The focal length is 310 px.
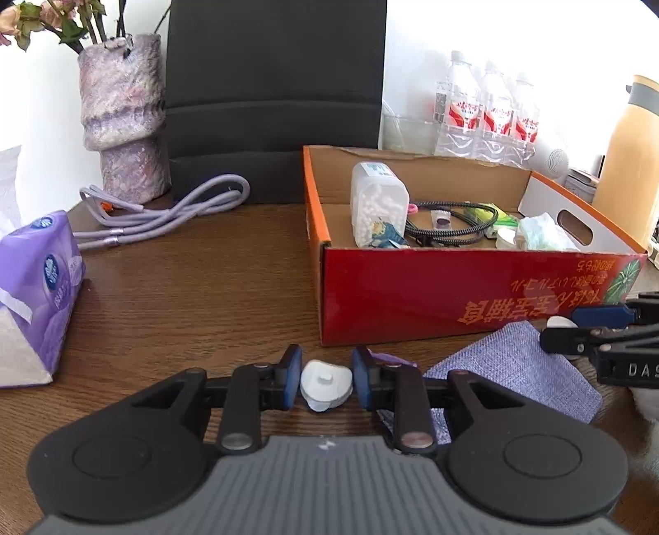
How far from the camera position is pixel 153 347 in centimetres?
17.4

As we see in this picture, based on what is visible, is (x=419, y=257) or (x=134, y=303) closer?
(x=419, y=257)

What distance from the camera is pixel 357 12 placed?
9.56 inches

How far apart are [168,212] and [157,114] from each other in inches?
6.09

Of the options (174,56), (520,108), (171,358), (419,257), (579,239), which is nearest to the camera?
(419,257)

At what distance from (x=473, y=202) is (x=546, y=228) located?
0.563ft

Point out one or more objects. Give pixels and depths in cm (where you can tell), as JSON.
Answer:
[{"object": "red cardboard box", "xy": [433, 296], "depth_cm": 16.5}, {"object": "yellow jug", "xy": [630, 164]}, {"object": "purple tissue pack", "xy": [37, 288]}, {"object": "lilac cord", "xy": [166, 214]}, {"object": "vase", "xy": [123, 115], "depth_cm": 28.3}, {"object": "black paper bag", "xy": [271, 82], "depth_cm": 29.2}]

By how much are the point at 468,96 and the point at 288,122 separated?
0.26m

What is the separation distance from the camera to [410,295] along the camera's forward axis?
163 millimetres

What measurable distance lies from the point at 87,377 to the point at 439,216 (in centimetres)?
36.4

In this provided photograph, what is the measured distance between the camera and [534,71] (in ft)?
1.19

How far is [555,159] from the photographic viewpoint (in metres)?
0.39

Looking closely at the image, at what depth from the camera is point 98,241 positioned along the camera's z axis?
0.27 metres

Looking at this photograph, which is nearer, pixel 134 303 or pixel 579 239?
pixel 134 303

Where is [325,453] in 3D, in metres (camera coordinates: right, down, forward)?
(0.000, 0.036, 0.055)

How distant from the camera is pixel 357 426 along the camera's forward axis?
14.2 cm

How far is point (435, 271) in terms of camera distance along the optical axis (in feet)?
0.51

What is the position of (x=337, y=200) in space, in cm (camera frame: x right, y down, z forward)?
(1.1, -9.1, 36.4)
